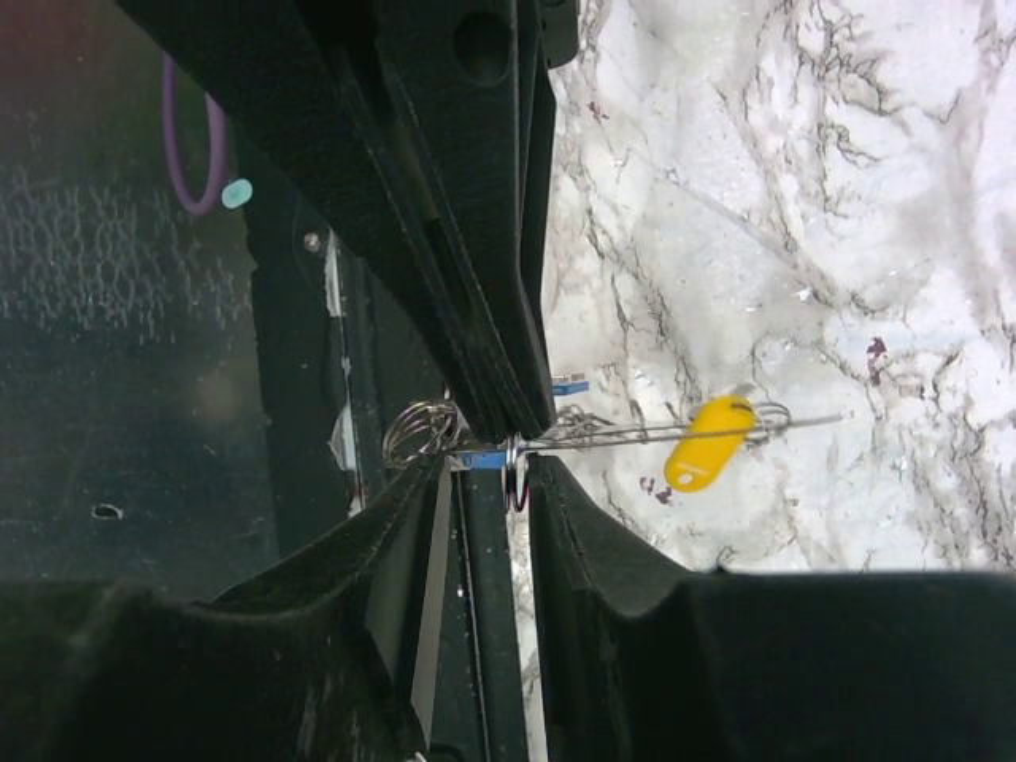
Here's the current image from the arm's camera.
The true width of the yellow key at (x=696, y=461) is 3 cm.
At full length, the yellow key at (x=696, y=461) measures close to 6 cm.
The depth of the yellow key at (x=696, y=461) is 34 cm.
